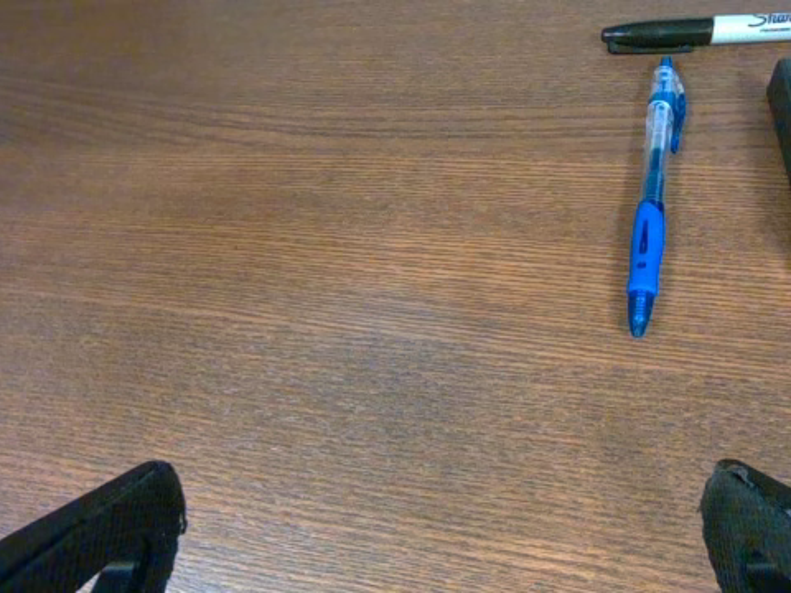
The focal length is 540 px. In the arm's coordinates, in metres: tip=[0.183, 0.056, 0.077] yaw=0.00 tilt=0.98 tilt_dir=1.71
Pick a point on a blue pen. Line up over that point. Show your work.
Blue pen: at (666, 112)
Where the gripper would land: (500, 538)
Offset right in the image ≈ 0.080 m
Offset up in the image ≈ 0.168 m
Image right, in the arm's axes = (cos(yaw), sin(yaw)) = (cos(0.00), sin(0.00)) = (1.000, 0.000)
Image up, in the arm's axes = (-sin(yaw), cos(yaw)) = (0.000, 1.000)
Move = offset right × image right + offset up × image up = 0.080 × (1.000, 0.000) + 0.168 × (0.000, 1.000) = (0.080, 0.168) m
Target = tip + move = (0.183, 0.056) + (0.080, 0.168) = (0.263, 0.224) m
Distance to move = √(0.080² + 0.168²) = 0.186 m
Lined up before the move (within 0.02 m)? 0.186 ≥ 0.02, so no
